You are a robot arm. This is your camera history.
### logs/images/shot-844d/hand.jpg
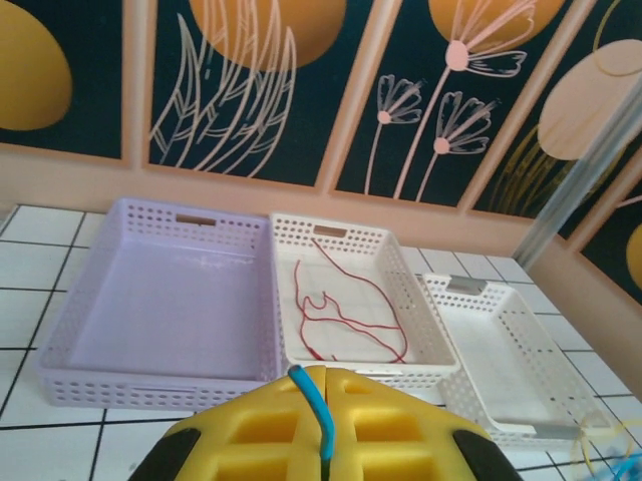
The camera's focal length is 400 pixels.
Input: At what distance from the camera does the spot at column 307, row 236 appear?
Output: approximately 771 millimeters
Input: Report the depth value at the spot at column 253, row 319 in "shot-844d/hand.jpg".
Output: approximately 618 millimeters
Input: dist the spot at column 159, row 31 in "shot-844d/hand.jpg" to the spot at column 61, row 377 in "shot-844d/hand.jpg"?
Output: approximately 473 millimeters
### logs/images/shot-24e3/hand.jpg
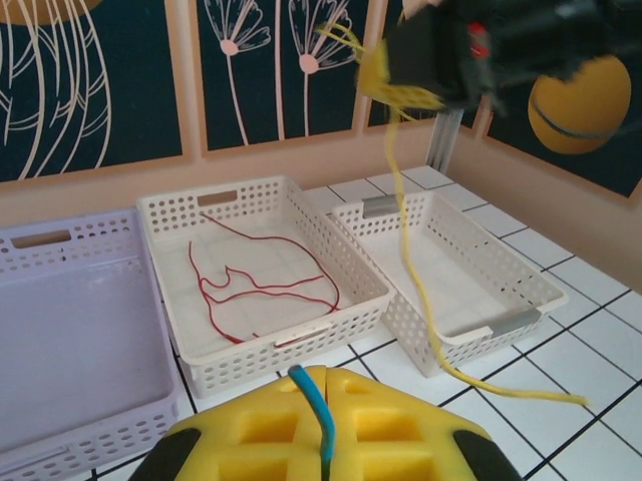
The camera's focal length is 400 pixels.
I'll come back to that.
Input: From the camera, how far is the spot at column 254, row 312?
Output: approximately 539 millimeters
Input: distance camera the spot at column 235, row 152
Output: approximately 712 millimeters
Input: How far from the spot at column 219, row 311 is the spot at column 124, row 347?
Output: approximately 121 millimeters
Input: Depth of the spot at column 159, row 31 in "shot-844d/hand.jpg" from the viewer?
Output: approximately 566 millimeters
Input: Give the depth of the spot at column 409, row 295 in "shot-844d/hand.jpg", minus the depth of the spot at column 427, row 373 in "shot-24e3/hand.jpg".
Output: 224 millimeters
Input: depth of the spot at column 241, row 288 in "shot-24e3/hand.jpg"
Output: approximately 575 millimeters
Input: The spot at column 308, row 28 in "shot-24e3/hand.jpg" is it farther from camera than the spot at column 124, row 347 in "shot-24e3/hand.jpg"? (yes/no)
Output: yes
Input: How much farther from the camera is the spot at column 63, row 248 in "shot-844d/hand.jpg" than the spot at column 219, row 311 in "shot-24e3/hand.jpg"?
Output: 90 millimeters
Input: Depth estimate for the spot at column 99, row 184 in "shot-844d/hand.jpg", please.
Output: approximately 685 millimeters
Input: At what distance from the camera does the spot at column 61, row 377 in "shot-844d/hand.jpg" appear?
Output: approximately 392 millimeters
